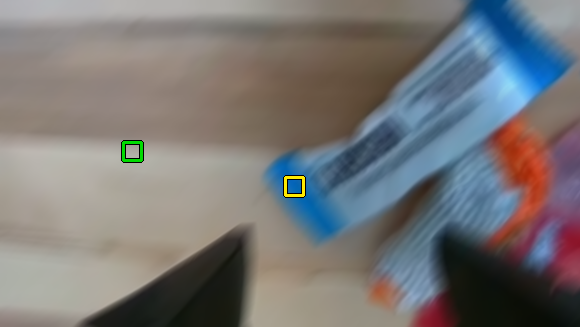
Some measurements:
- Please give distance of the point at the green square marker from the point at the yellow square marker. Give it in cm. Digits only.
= 6.1
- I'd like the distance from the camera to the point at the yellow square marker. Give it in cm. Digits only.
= 13.8
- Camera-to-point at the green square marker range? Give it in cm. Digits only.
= 15.0
